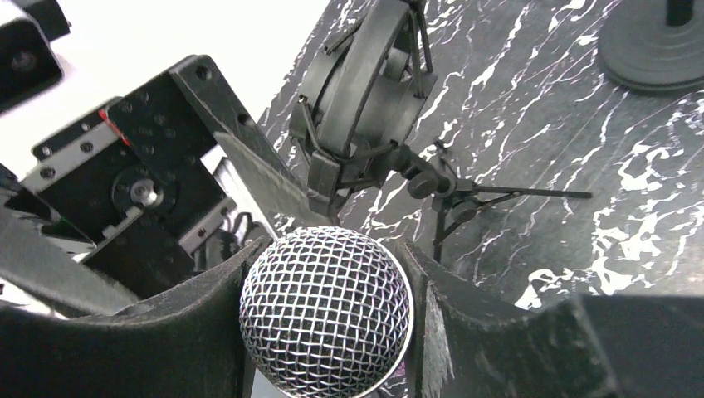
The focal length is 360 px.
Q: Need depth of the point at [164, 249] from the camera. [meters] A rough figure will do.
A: 0.20m
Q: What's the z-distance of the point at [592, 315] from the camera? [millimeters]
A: 33mm
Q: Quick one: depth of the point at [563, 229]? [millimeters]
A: 320mm
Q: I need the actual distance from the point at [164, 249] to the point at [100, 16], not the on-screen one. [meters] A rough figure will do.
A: 0.50m
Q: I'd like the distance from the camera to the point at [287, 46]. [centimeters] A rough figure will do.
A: 67cm
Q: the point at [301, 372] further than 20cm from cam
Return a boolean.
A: False
